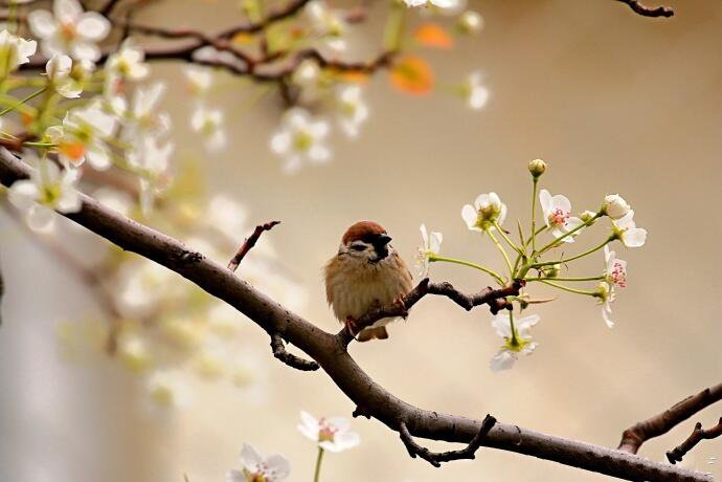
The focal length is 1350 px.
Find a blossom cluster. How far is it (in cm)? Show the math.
Pixel: (541, 256)
Edge pixels: (420, 275), (646, 231)
Size in pixels = √((646 - 420)² + (275 - 231)²) = 230 px
Actual size ≈ 17.2 cm
Distance from the camera = focal length × actual size / size in pixels = 1350 × 17.2 / 230 = 101.0 cm
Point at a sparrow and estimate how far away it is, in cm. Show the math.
Pixel: (365, 278)
Edge pixels: (361, 341), (369, 221)
Size in pixels = √((369 - 361)² + (341 - 221)²) = 120 px
Actual size ≈ 12.1 cm
Distance from the camera = focal length × actual size / size in pixels = 1350 × 12.1 / 120 = 136.1 cm
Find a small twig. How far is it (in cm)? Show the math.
Pixel: (440, 290)
Edge pixels: (337, 334), (523, 284)
Size in pixels = √((523 - 337)² + (334 - 284)²) = 193 px
Actual size ≈ 13.8 cm
Distance from the camera = focal length × actual size / size in pixels = 1350 × 13.8 / 193 = 96.5 cm
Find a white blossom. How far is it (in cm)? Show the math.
Pixel: (45, 194)
Edge pixels: (21, 210), (77, 172)
Size in pixels = √((77 - 21)² + (210 - 172)²) = 68 px
Actual size ≈ 4.4 cm
Distance from the camera = focal length × actual size / size in pixels = 1350 × 4.4 / 68 = 87.4 cm
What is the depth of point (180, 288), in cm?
187.1
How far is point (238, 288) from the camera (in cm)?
99.1
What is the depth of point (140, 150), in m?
1.015
